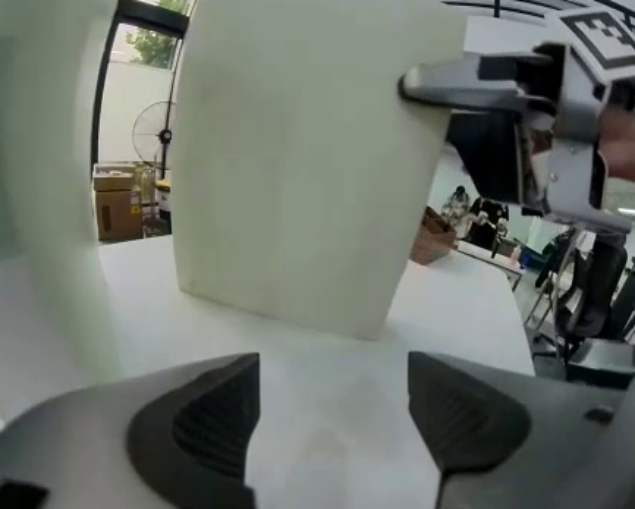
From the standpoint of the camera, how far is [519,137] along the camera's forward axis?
0.371 ft

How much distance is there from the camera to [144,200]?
1.882 metres

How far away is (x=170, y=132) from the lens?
2002 millimetres

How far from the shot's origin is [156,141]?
207.7 centimetres

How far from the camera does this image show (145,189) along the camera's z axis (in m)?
1.882

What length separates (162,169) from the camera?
7.419ft

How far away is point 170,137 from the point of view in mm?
2011

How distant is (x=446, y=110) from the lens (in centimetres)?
12.8

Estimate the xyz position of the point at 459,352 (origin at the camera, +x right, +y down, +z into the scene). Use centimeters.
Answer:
(16.3, 11.6, 21.5)

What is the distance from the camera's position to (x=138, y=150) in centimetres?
194.0
